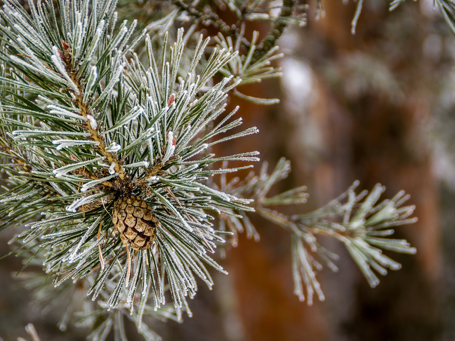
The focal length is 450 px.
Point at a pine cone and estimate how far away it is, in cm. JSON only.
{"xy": [134, 222], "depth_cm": 30.8}
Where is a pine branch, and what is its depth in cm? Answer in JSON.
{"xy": [322, 221], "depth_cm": 51.3}
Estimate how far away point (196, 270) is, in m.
0.326
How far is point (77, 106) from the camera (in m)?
0.294
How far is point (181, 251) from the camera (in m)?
0.336
